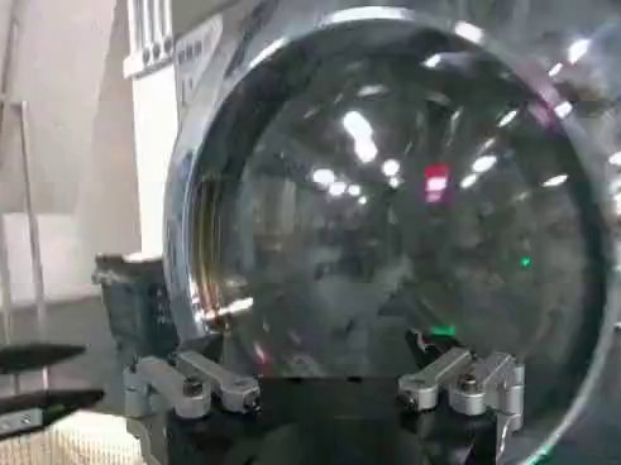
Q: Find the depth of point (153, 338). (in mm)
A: Approximately 1734 millimeters.
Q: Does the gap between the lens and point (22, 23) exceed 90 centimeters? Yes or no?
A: Yes.
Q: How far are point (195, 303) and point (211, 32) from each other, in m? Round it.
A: Approximately 0.36 meters.
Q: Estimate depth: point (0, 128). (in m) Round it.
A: Approximately 1.32 meters.
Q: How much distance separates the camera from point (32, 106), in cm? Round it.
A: Approximately 138 centimeters.
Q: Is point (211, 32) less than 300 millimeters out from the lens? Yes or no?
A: No.
